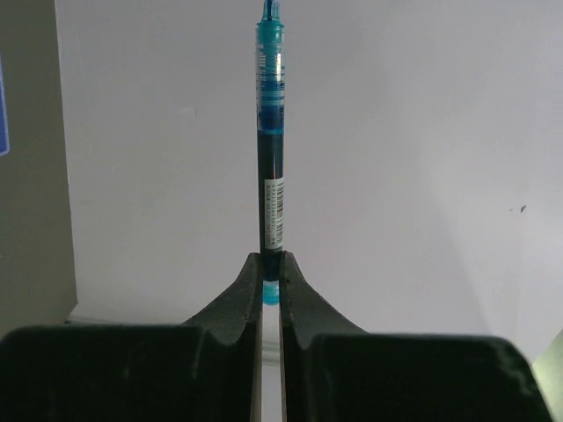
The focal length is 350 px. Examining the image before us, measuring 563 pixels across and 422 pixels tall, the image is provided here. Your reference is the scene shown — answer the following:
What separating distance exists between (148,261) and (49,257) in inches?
5.63

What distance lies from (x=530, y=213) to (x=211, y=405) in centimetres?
66.4

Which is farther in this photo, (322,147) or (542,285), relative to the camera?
(542,285)

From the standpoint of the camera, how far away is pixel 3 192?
1.217ft

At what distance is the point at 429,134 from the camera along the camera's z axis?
48.9 centimetres

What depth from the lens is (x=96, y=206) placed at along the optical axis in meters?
0.531

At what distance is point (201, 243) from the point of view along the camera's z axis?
570mm

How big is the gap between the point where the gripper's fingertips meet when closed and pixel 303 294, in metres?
0.053

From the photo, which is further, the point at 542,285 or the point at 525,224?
the point at 542,285

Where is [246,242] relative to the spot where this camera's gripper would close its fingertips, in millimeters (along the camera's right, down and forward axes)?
(-54, 27, 422)

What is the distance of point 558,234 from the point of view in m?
0.576

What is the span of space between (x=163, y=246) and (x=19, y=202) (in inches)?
8.40

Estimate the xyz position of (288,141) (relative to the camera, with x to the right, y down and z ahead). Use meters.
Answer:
(0.010, -0.103, 0.492)

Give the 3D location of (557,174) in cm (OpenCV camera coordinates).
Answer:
(42.4, -6.1, 52.3)

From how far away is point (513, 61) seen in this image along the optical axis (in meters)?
0.444

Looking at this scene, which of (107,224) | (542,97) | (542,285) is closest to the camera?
(542,97)

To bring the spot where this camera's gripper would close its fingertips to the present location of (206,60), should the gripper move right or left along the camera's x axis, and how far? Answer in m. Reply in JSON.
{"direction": "left", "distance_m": 0.093}

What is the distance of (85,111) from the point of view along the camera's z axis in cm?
46.3

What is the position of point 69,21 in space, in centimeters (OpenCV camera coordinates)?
(-25.8, -23.4, 41.3)

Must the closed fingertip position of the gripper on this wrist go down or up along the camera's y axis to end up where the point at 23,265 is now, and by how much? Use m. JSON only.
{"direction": "down", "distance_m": 0.045}

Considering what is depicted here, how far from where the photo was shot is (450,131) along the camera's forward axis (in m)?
0.487

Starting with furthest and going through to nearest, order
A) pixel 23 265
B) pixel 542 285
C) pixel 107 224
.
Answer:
pixel 542 285 → pixel 107 224 → pixel 23 265

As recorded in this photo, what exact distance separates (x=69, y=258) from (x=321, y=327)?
0.604 meters

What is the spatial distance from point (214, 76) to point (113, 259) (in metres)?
0.349

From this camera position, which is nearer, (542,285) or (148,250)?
(148,250)

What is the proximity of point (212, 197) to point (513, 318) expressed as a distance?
624 mm

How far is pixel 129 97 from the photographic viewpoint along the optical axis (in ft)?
1.502
